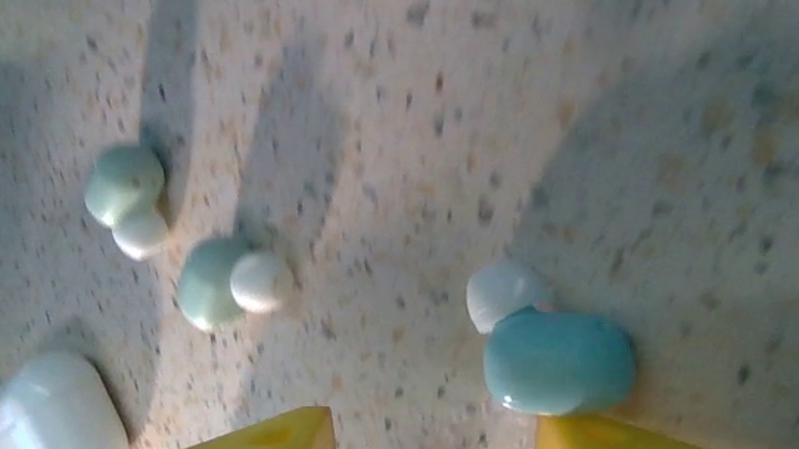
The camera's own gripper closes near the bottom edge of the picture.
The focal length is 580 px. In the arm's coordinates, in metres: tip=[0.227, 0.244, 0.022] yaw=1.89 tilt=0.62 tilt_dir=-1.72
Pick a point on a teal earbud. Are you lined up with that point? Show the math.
Teal earbud: at (557, 358)
Going straight down, the gripper lands at: (473, 404)
Gap right in the picture ~ 0.018 m
Gap up in the picture ~ 0.015 m
Picture right, in the arm's axes = (cos(yaw), sin(yaw)) = (cos(1.89), sin(1.89)) = (-0.314, 0.949)
Picture up, in the arm's axes = (-sin(yaw), cos(yaw)) = (-0.949, -0.314)
Move = gap right * picture right + gap up * picture up = 0.018 * (-0.314, 0.949) + 0.015 * (-0.949, -0.314) = (-0.020, 0.012) m
Goal = tip + move = (0.227, 0.244) + (-0.020, 0.012) = (0.207, 0.256) m
Length of the move = sqrt((-0.020)**2 + 0.012**2) = 0.023 m
Lined up (within 0.02 m)? 0.023 >= 0.02, so no
